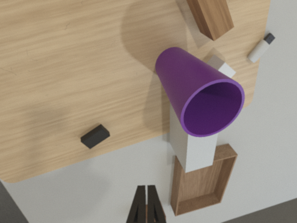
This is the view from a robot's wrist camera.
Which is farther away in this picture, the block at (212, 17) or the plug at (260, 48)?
plug

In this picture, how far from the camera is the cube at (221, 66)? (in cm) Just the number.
28.6

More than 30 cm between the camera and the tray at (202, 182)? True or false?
True

